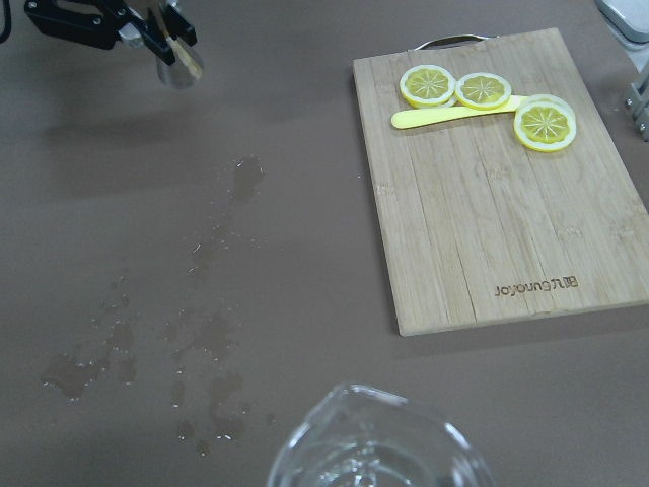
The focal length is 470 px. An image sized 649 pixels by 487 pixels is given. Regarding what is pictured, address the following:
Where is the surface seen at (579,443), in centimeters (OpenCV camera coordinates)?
(19.6, 15.6, 36.0)

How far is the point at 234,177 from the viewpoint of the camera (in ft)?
1.672

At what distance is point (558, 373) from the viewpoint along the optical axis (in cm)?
38.5

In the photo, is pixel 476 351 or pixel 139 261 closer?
pixel 476 351

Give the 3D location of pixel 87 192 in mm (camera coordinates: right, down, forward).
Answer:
(-264, -55, 520)

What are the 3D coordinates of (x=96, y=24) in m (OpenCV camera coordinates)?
(-0.187, -0.177, 0.382)

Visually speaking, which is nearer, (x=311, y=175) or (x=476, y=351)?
(x=476, y=351)

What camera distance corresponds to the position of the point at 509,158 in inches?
18.28

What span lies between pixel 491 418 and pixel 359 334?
12.6 cm

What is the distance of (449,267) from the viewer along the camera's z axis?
419 millimetres

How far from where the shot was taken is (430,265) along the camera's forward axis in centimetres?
42.2

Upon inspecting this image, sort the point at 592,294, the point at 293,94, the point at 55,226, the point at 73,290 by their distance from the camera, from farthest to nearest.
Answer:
the point at 293,94, the point at 55,226, the point at 73,290, the point at 592,294

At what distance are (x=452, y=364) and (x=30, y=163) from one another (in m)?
0.516

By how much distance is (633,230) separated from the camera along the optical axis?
41.7 centimetres

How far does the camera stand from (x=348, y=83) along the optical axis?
55.5cm

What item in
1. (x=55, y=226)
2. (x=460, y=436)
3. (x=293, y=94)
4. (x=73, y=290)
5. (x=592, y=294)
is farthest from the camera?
(x=293, y=94)

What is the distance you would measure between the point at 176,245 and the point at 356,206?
18.7cm

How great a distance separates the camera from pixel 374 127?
0.500 meters

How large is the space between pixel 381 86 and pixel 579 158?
0.713 feet

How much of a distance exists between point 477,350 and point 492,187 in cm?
15.8

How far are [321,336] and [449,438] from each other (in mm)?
133

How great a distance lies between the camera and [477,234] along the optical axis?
0.431m

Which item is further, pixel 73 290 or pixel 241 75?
pixel 241 75
